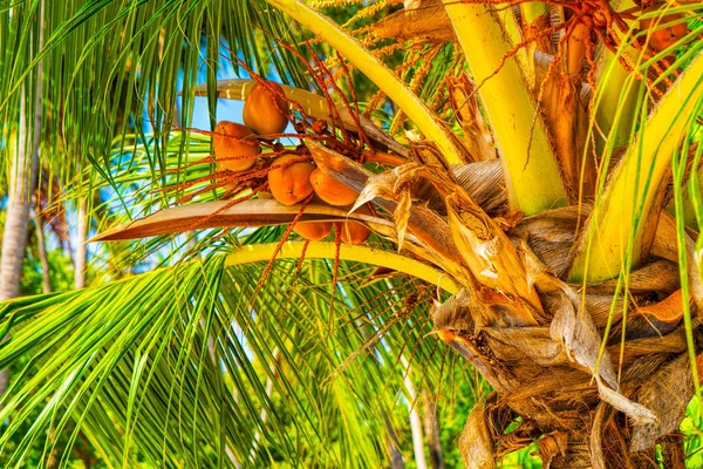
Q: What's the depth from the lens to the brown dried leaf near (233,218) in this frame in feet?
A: 15.6 feet
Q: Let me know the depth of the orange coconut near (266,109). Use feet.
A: 15.5 feet
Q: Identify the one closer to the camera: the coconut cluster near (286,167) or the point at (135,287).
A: The coconut cluster near (286,167)
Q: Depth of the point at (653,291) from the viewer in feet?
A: 14.4 feet
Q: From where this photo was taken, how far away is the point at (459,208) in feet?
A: 14.3 feet
